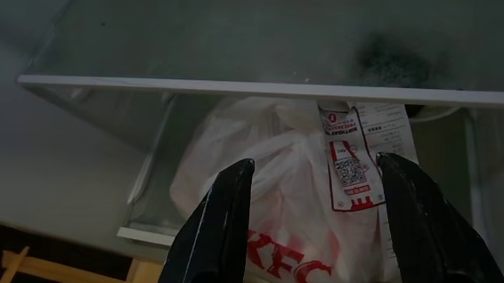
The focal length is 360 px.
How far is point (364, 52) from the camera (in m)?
0.276
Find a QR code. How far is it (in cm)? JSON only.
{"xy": [349, 168], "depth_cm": 34.4}
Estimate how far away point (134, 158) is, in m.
0.517
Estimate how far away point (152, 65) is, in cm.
32.4
